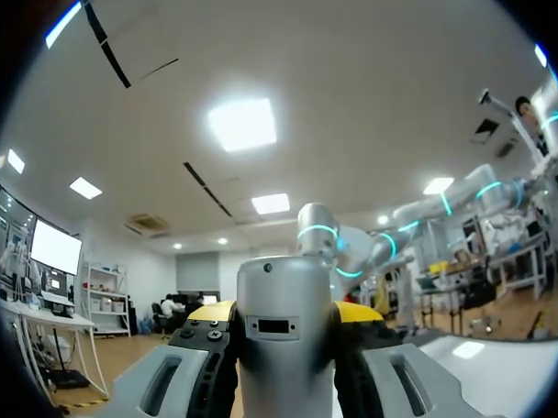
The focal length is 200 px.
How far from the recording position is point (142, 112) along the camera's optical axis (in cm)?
142.7

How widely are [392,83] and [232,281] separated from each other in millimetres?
5343

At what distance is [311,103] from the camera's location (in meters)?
1.715

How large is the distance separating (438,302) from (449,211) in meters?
3.593

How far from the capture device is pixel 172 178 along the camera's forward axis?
245.8 centimetres

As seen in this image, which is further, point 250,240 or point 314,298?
point 250,240

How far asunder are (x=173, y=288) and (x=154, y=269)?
0.891 m

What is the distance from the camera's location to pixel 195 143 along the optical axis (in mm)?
2000

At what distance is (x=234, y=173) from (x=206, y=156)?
50.5 centimetres

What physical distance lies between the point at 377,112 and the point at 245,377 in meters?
2.355

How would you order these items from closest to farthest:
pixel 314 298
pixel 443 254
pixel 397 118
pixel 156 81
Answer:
pixel 314 298 → pixel 156 81 → pixel 397 118 → pixel 443 254

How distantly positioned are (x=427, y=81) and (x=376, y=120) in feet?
2.730

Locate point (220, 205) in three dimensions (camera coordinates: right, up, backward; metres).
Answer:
(-1.027, 0.063, -3.327)

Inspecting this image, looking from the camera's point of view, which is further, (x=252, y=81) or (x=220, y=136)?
(x=220, y=136)

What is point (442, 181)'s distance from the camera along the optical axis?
3.058 m

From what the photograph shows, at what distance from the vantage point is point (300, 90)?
5.159 feet

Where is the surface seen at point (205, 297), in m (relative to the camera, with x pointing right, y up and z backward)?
(-2.025, -2.355, -4.596)

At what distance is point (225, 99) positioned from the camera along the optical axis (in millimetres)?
1571

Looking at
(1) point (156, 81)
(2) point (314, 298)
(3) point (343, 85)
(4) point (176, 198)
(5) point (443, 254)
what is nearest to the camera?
(2) point (314, 298)

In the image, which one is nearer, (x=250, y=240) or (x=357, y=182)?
(x=357, y=182)

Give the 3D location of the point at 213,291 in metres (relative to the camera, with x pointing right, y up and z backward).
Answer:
(-1.818, -2.239, -4.759)

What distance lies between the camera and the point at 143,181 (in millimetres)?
2371

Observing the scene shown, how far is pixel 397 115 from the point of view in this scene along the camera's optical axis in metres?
1.790
